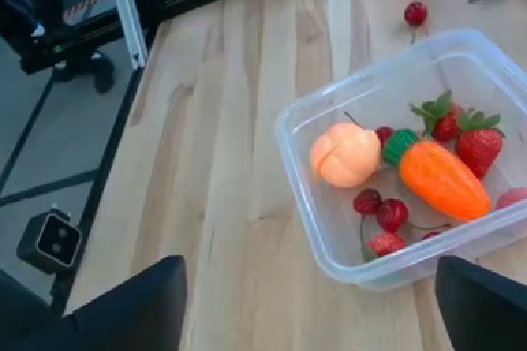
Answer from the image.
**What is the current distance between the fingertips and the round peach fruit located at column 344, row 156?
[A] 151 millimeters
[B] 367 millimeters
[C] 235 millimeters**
C

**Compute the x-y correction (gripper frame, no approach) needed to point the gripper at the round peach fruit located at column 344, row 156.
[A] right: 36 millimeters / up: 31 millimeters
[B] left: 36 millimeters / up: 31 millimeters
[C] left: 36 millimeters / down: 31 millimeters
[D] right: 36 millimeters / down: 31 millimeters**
D

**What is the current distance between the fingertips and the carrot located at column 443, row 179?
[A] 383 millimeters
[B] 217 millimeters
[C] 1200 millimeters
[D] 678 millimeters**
B

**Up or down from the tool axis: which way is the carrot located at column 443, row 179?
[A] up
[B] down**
B

